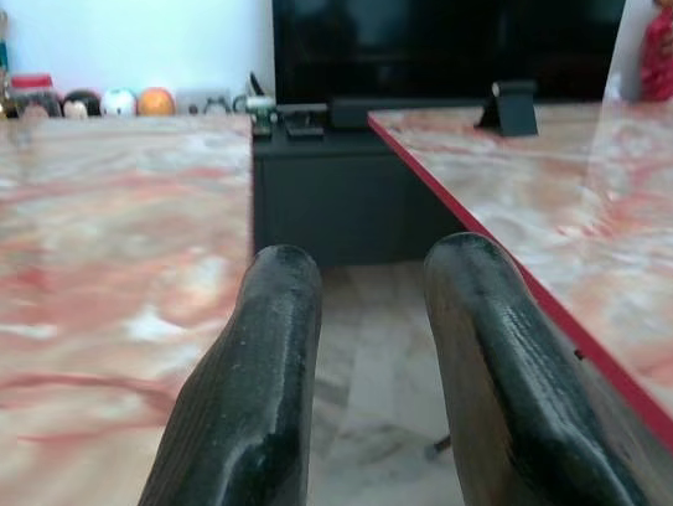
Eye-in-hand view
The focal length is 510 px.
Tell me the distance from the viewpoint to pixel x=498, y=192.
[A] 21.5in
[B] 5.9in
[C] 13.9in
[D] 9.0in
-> A
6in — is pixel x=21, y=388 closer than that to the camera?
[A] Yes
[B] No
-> B
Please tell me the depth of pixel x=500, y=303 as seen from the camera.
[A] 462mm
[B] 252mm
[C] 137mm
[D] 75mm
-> D
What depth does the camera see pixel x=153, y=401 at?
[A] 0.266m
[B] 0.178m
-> A
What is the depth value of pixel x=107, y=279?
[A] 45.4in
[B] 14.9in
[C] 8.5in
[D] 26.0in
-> B
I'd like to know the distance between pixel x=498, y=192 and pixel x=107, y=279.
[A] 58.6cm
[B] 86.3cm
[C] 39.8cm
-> C
